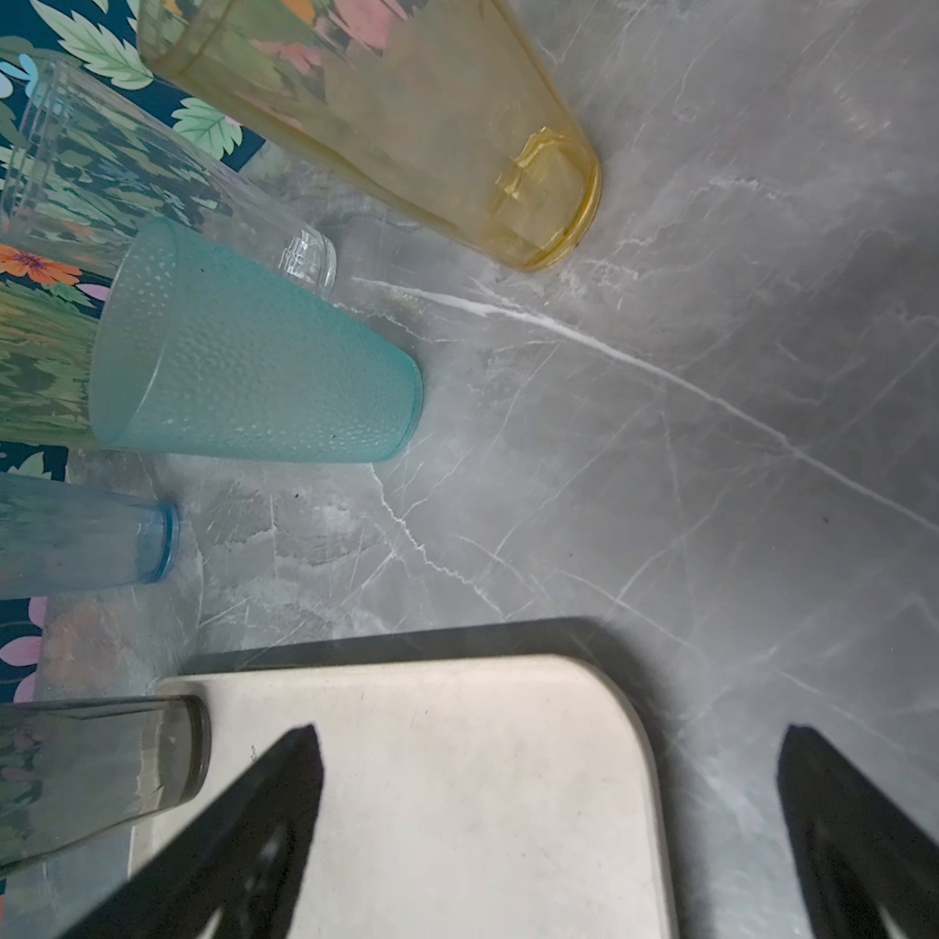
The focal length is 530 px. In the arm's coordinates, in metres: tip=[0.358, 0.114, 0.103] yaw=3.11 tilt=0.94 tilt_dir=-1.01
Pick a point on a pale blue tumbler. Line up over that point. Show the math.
Pale blue tumbler: pixel (242, 369)
Spot straight below the gripper: (712, 693)
Error right in the picture: about -0.125 m
Error up in the picture: about 0.102 m
Picture right, in the arm's axes = (cos(yaw), sin(yaw)) = (cos(3.11), sin(3.11)) = (-1.000, 0.032)
Picture up, in the arm's axes = (-sin(yaw), cos(yaw)) = (-0.032, -1.000)
Move = error right * picture right + error up * picture up = -0.125 * (-1.000, 0.032) + 0.102 * (-0.032, -1.000) = (0.122, -0.106) m
New position = tip + move = (0.358, 0.114) + (0.122, -0.106) = (0.480, 0.008) m
Distance to move = sqrt(0.122^2 + (-0.106)^2) = 0.162 m
Lined up before the move (within 0.02 m)? 0.162 >= 0.02, so no
